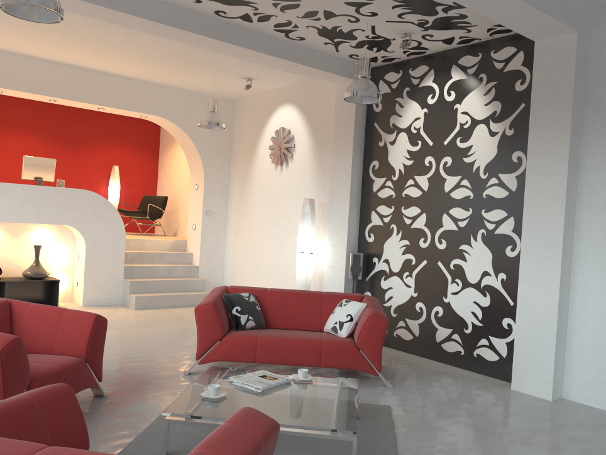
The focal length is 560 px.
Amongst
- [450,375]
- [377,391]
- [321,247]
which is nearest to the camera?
[377,391]

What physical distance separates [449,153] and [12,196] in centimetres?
582

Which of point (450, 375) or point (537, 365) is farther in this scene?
point (450, 375)

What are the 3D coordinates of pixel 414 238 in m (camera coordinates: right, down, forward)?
(1.31, 0.13, 6.53)

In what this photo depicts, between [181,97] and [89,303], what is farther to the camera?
[181,97]

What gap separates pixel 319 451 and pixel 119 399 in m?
1.72

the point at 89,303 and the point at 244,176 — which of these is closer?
the point at 89,303

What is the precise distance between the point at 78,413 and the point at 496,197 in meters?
4.54

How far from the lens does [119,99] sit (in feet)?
28.0

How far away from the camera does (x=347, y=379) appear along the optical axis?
425 cm

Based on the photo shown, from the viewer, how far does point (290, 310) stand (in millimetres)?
5709

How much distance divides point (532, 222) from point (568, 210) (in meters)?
0.33

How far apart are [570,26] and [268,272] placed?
546 cm

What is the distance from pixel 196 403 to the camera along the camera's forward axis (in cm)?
350

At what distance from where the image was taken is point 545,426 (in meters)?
4.29

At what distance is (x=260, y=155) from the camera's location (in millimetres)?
9102

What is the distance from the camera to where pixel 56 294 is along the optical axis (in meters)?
8.21

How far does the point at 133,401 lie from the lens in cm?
434

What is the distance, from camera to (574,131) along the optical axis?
499cm

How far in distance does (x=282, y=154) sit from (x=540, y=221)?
4.37 m

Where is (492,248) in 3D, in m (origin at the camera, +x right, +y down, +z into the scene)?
(1.96, 0.22, 5.72)

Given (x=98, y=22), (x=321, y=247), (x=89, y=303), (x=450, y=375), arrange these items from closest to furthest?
(x=450, y=375) < (x=98, y=22) < (x=321, y=247) < (x=89, y=303)

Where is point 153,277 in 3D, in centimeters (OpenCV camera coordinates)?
(-241, 80, 903)
